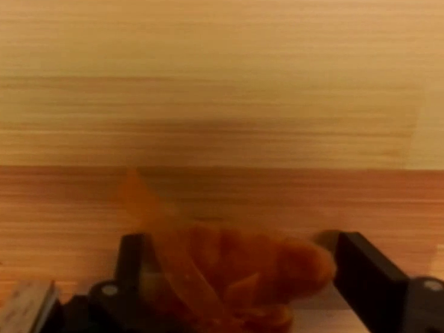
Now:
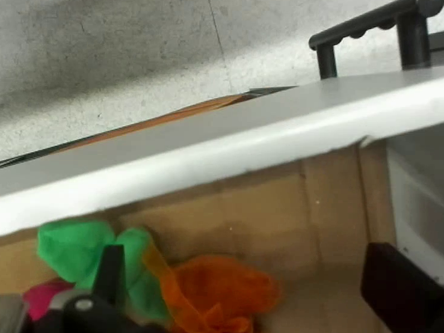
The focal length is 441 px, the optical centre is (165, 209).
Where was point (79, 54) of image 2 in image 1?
out of view
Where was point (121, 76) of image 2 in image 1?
out of view
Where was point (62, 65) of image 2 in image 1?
out of view
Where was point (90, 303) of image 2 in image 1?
on the gripper
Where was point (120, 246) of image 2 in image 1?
on the gripper
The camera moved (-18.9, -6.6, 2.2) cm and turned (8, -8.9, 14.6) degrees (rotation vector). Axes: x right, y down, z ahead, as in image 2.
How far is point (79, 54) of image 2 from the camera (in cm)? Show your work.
In image 1: out of view, so can't triangulate
Depth by eye ≈ 67.6 cm
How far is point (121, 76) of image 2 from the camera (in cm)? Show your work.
In image 1: out of view, so can't triangulate
Depth by eye ≈ 68.2 cm
